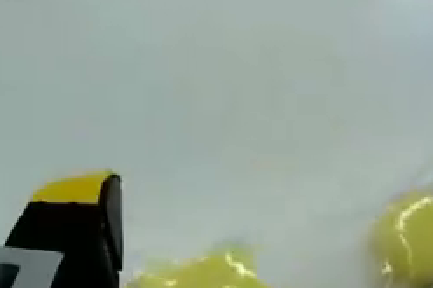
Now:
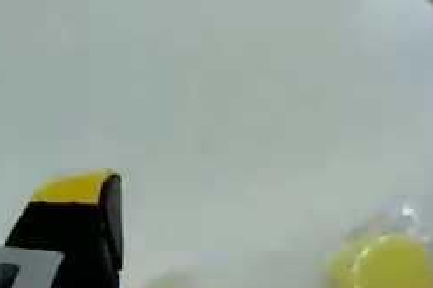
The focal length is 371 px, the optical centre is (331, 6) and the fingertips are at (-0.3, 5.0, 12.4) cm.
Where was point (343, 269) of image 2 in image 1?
[386, 228]
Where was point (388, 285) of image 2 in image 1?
[429, 241]
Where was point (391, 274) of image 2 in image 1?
[431, 232]
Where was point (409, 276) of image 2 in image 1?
out of view
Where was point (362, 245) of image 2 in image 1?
[402, 205]
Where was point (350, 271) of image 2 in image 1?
[394, 227]
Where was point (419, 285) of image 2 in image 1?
out of view
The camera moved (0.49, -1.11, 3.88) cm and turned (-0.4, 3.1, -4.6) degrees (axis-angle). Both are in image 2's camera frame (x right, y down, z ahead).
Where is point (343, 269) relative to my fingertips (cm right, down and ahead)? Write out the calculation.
Same point in image 1: (386, 228)
Lens distortion: too large to triangulate
Estimated depth ≈ 21.0 cm
Right of the camera ≈ 0.8 cm
Down from the camera ≈ 18.3 cm
From the fingertips = (right, down, depth) - fingertips = (0.8, 18.3, 21.0) - (-0.3, 5.0, 12.4) = (1.1, 13.3, 8.6) cm
Between the fingers? no
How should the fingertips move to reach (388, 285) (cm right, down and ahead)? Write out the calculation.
Same point in image 1: (429, 241)
Lens distortion: too large to triangulate
Estimated depth ≈ 20.0 cm
Right of the camera ≈ 3.9 cm
Down from the camera ≈ 19.3 cm
From the fingertips = (right, down, depth) - fingertips = (3.9, 19.3, 20.0) - (-0.3, 5.0, 12.4) = (4.2, 14.3, 7.6) cm
Between the fingers? no
